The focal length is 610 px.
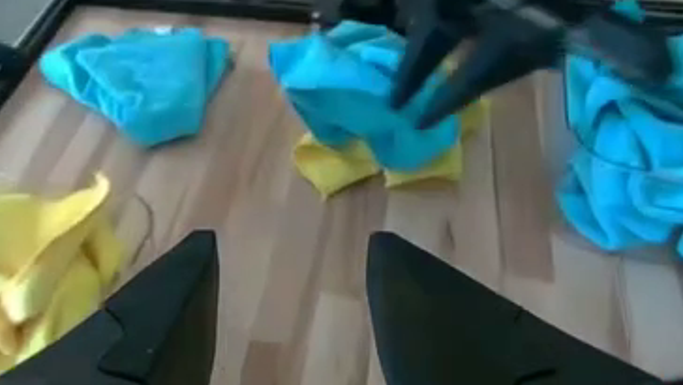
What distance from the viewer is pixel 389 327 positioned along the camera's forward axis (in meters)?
0.10

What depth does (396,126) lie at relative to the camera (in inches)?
21.22

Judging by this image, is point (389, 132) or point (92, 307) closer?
point (92, 307)

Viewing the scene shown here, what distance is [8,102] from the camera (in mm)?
600

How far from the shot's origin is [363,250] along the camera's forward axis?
0.51 metres

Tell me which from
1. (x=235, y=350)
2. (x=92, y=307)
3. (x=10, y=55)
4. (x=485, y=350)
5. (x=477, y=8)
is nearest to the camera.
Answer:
(x=485, y=350)

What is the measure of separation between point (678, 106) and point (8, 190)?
0.57 metres

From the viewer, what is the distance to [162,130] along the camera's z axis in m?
0.56

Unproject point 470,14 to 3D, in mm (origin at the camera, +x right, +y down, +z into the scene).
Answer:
(70, -99, 347)

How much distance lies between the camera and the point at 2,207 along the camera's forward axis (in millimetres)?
365

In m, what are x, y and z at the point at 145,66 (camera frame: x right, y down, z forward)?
(-0.201, -0.129, 0.594)

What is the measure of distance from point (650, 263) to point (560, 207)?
76 mm

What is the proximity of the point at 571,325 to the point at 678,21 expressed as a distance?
388mm

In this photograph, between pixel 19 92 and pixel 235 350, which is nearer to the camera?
pixel 235 350

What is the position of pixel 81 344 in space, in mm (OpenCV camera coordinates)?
(-28, 17, 63)

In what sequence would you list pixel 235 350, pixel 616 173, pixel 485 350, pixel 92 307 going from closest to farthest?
1. pixel 485 350
2. pixel 92 307
3. pixel 235 350
4. pixel 616 173

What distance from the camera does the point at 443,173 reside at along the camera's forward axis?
1.820 ft

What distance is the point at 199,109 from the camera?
57.8cm

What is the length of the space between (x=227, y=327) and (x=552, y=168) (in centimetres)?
32.3

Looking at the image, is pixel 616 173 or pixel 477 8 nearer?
pixel 477 8

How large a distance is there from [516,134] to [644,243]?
5.82 inches

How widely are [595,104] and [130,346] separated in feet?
1.60

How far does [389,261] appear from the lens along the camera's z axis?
0.10 meters
